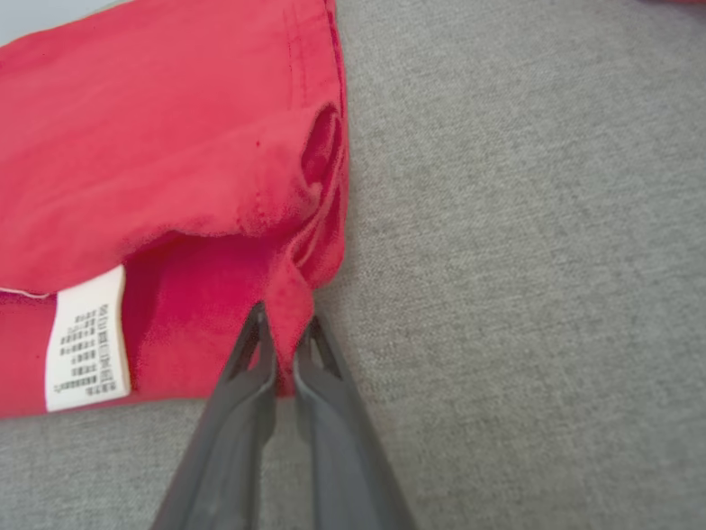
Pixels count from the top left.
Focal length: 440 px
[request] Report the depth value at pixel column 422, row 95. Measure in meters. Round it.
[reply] Pixel column 422, row 95 sits about 0.15 m away.
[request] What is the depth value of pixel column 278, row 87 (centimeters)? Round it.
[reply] About 17 cm from the camera.
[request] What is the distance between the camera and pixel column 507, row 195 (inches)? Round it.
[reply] About 5 in.
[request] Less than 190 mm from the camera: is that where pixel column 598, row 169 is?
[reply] yes
